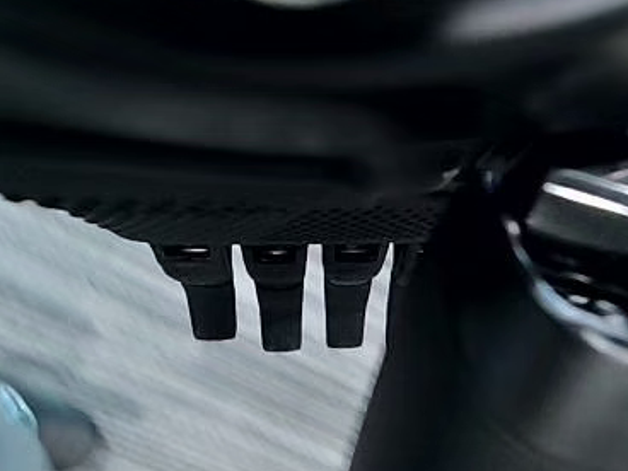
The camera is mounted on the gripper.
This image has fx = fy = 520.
What depth would a depth sensor at the camera report for point [280, 268], in inches?
Answer:
The depth of point [280, 268] is 5.8 inches.
Looking at this photo, what's the depth of point [96, 350], in inches?
Answer:
In camera coordinates, point [96, 350] has a depth of 22.3 inches.
From point [120, 285], how far is point [420, 174], in inches?
Answer:
The vector from point [120, 285] to point [420, 174] has a length of 22.7 inches.
